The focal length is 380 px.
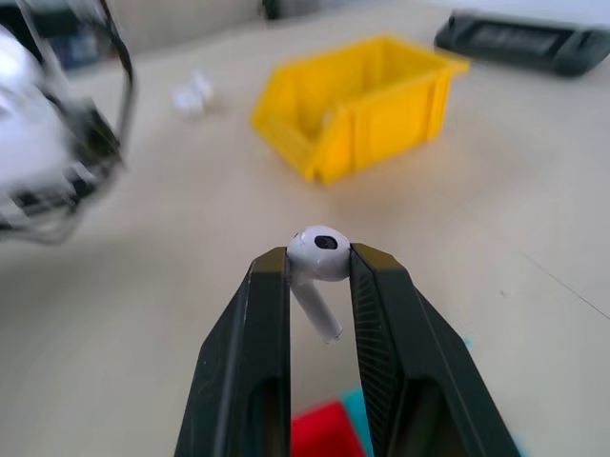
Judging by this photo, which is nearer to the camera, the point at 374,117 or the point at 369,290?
the point at 369,290

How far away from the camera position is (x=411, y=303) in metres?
0.07

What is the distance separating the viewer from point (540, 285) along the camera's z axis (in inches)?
10.13

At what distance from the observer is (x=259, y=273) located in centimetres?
7.7

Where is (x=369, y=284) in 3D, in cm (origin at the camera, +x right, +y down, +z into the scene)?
(1.4, 1.1, 7.5)

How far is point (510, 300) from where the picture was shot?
0.25 metres

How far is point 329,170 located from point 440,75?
0.439 ft

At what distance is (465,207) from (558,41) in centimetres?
35.2

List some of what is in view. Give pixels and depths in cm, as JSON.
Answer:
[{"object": "bin", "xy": [354, 105], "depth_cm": 30.9}]

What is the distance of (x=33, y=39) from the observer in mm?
197

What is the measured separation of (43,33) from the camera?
19.9 centimetres

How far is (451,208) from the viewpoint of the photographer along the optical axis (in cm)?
32.6

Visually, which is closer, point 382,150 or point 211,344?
point 211,344

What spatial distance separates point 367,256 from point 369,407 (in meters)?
0.03

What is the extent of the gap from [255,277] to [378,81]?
428 mm

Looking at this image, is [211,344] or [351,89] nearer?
[211,344]

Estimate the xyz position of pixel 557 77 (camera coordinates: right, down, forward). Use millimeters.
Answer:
(336, -197, 483)

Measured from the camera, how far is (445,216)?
31.8 centimetres
